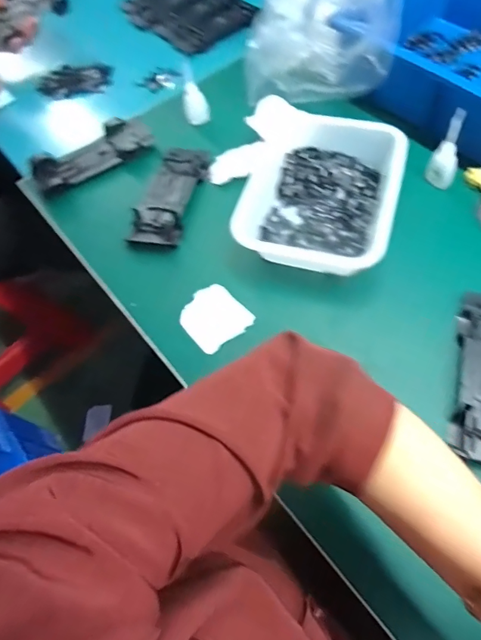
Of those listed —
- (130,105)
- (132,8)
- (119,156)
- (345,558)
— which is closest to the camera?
(345,558)

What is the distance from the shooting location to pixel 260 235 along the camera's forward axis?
1.847 feet

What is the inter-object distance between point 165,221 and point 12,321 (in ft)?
3.357

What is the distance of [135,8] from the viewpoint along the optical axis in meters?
0.903

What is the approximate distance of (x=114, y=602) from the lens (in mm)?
183

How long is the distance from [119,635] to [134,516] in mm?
42

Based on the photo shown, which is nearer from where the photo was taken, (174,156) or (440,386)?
(440,386)

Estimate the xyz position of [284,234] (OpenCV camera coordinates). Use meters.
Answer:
(0.062, -0.119, 0.572)

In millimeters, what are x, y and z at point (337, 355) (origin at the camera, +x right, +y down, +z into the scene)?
(67, 23, 288)

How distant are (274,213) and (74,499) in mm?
472

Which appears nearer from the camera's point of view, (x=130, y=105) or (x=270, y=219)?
(x=270, y=219)

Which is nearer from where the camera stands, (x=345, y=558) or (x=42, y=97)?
(x=345, y=558)

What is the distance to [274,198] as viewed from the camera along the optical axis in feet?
1.954

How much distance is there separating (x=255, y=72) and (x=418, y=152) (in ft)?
0.958

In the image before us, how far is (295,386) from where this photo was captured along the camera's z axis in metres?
0.276

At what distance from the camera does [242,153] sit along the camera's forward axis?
625 mm

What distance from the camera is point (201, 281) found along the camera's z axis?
58.1 centimetres

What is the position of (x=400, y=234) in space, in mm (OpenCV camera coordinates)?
(228, -122, 577)

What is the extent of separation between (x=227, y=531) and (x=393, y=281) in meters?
0.383

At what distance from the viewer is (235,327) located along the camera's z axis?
1.680 feet

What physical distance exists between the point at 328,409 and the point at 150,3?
100.0 centimetres

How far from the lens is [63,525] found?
0.615 feet

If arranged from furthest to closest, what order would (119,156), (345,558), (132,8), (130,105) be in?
(132,8), (130,105), (119,156), (345,558)
